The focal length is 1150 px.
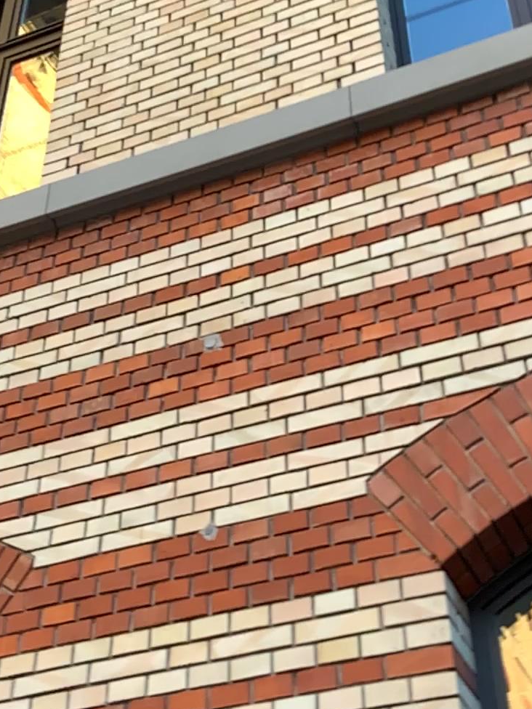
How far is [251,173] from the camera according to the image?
445 centimetres

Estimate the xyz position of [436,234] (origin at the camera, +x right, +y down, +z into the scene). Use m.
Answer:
(0.58, -0.41, 3.89)

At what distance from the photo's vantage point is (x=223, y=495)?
3.60 metres

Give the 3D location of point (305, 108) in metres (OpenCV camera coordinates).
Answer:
(0.15, -0.95, 4.41)

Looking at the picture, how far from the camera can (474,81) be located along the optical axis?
13.8 feet

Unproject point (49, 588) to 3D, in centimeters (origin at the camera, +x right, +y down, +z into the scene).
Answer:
(-68, 73, 363)

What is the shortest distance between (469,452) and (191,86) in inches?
90.6

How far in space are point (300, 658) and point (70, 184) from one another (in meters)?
2.40

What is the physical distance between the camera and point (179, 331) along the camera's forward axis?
4.10 meters

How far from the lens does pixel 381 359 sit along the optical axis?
12.0 feet

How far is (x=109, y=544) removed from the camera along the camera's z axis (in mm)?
3650

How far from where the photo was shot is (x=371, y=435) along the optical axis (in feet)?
11.5

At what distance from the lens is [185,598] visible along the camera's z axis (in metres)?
3.42

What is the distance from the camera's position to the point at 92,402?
4055 mm
